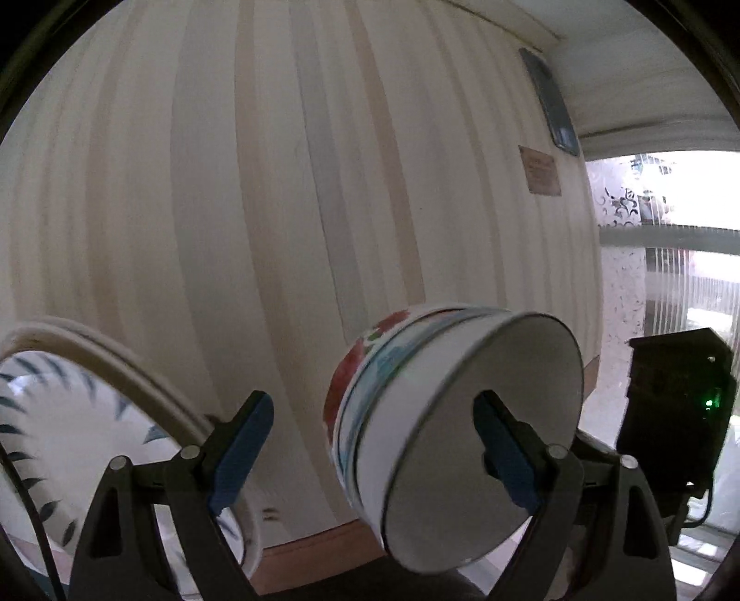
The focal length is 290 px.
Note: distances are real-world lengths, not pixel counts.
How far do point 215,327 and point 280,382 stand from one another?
5.1 cm

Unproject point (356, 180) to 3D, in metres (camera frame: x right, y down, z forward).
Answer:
(-0.011, -0.084, 0.166)

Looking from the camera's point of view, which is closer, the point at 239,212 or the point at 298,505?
the point at 239,212

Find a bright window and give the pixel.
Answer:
(685,241)

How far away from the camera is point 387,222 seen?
0.179 metres

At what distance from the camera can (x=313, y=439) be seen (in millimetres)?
176

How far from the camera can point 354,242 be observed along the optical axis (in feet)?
0.563

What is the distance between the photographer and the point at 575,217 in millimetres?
300

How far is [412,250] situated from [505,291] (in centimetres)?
10.9

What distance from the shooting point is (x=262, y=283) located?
150 mm

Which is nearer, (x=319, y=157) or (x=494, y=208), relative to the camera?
(x=319, y=157)

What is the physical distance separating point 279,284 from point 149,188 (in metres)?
0.101

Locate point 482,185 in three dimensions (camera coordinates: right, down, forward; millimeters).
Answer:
(94, -110, 214)

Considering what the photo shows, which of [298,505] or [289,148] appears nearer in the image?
[289,148]

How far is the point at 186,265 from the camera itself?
12.9 centimetres

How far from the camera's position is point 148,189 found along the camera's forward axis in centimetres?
11.0

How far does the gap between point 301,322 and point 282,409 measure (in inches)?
2.22

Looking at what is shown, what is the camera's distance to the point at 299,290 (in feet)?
0.526

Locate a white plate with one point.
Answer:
[70,439]

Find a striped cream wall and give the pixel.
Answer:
[278, 208]
